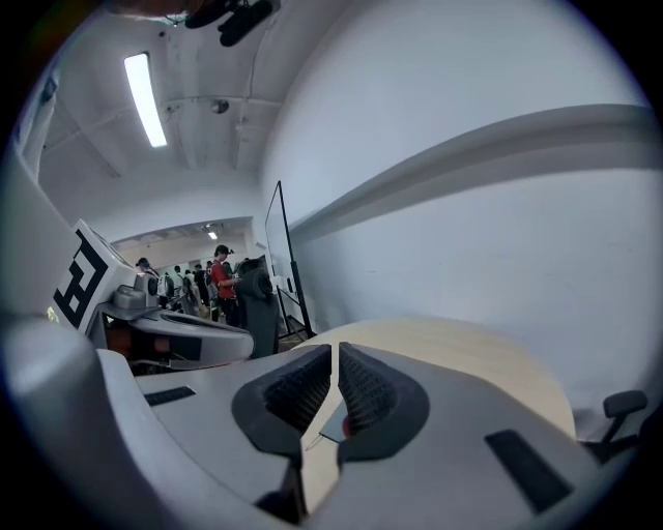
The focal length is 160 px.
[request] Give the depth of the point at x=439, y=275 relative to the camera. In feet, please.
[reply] Roughly 2.3 ft.
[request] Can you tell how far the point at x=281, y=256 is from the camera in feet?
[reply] Roughly 4.7 ft.
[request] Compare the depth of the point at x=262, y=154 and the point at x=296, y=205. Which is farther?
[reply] The point at x=262, y=154.
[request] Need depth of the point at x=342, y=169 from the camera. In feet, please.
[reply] Roughly 2.9 ft.
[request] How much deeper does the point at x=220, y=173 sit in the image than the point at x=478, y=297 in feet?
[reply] Roughly 6.5 ft.
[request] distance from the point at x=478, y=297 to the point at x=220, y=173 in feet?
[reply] Roughly 13.5 ft.
